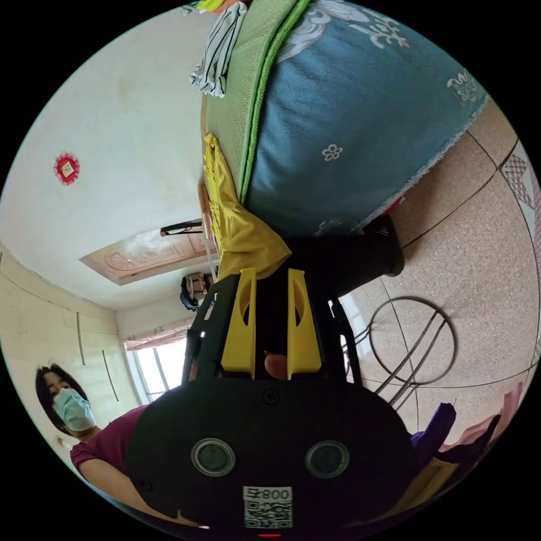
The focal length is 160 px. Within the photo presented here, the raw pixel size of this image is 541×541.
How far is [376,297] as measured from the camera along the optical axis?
1.21m

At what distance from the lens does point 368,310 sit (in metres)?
1.33

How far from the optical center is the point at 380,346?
1267mm

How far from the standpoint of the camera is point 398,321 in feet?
3.39

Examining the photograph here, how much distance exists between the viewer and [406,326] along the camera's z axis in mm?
958

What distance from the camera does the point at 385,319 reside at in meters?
1.17

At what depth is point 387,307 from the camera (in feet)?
3.67

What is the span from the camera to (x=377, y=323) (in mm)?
1265
